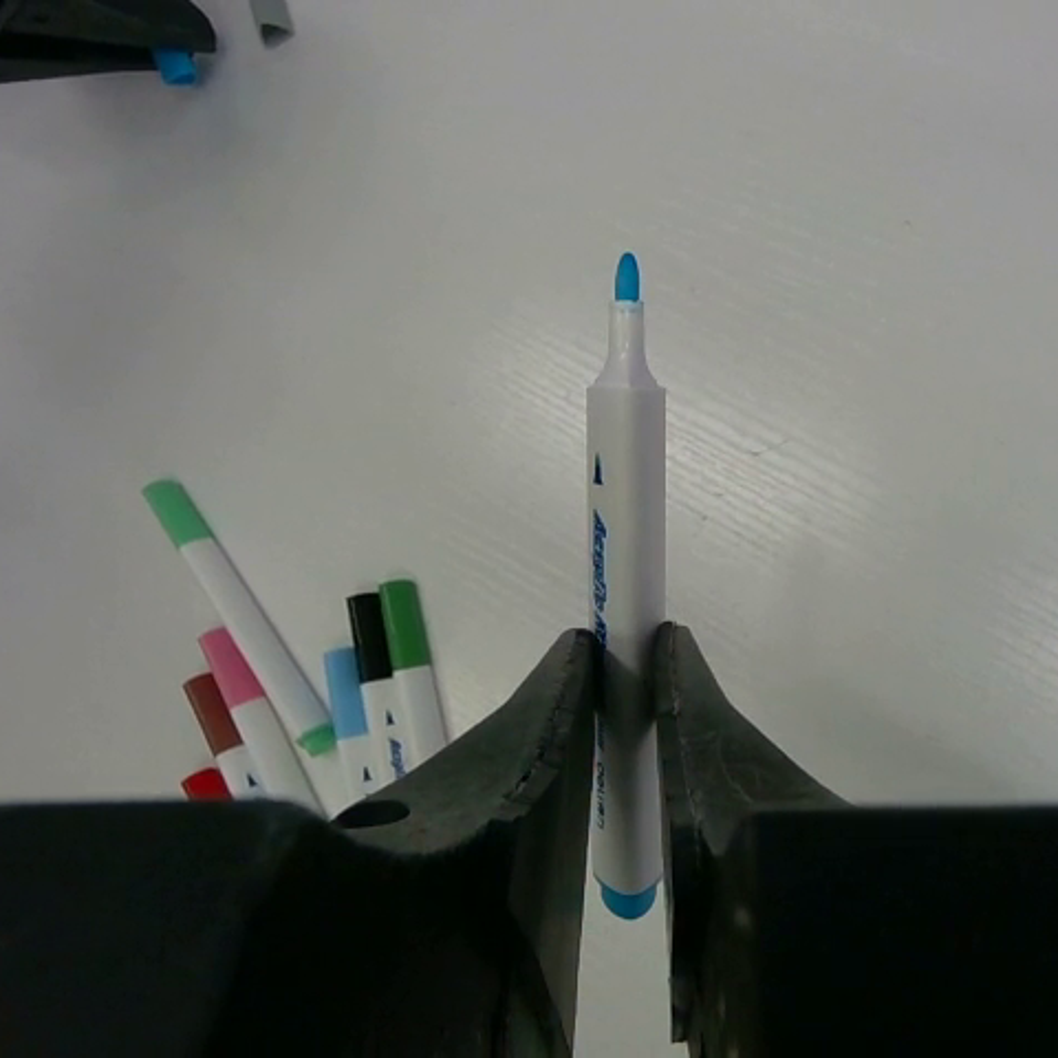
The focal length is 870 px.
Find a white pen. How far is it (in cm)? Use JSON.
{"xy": [622, 397], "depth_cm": 13.5}
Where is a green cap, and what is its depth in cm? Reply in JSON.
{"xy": [406, 638], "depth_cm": 29.0}
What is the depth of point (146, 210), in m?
0.345
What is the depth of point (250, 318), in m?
0.326
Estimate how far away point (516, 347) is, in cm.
29.5
